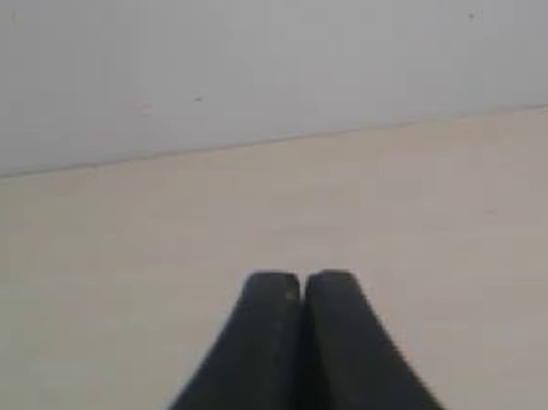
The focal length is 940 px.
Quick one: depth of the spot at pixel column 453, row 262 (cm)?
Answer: 53.2 cm
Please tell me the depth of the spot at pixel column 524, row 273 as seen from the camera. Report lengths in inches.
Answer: 20.2 in
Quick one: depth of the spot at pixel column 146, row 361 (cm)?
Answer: 50.2 cm
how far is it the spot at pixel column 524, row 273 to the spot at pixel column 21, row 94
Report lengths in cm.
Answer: 38.3 cm
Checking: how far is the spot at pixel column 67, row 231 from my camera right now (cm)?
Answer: 63.6 cm
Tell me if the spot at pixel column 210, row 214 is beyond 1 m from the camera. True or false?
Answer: false
